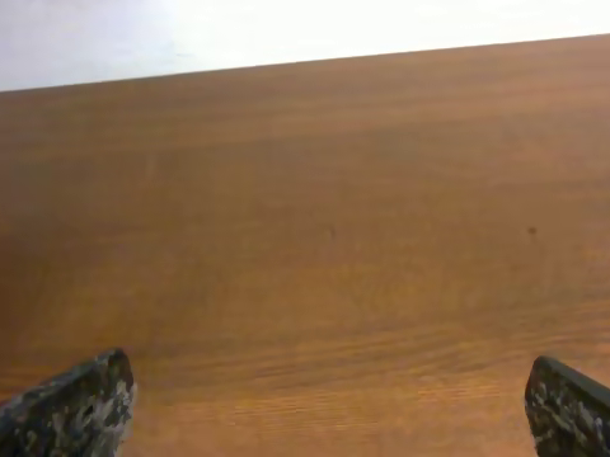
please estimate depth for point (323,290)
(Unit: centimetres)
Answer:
33.4 centimeters.
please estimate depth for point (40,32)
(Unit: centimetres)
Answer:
52.5 centimeters.
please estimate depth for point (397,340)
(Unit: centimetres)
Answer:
30.0 centimeters.
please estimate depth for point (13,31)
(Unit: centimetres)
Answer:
52.4 centimeters.
